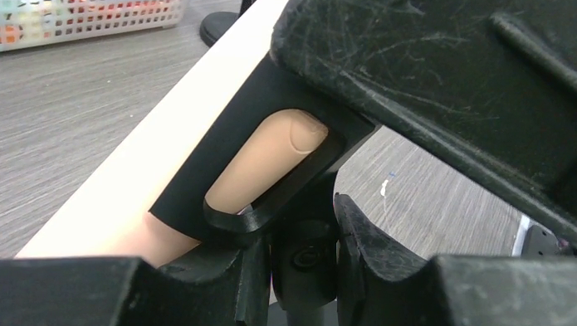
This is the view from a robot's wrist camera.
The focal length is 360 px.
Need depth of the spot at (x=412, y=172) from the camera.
Around 0.431 metres.
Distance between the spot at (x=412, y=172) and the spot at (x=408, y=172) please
Around 0.006 metres.
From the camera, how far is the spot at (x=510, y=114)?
Around 0.071 metres.
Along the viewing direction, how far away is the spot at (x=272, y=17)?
Around 0.079 metres.
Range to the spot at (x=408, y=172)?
Around 0.428 metres.
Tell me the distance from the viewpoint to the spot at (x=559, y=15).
Around 0.063 metres.
